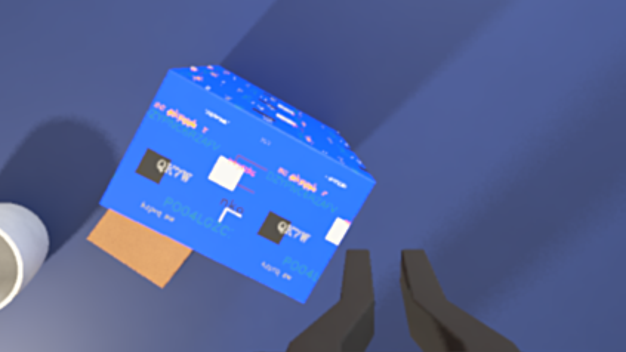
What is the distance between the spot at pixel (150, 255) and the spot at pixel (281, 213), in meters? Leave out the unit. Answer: 0.253
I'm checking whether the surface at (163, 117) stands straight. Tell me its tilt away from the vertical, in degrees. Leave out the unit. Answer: 90
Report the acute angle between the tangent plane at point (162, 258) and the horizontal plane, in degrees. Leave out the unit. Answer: 0
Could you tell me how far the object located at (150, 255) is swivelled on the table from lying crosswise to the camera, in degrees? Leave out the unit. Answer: 38
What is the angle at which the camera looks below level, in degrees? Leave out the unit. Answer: 77
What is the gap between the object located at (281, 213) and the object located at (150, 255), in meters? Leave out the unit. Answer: 0.072
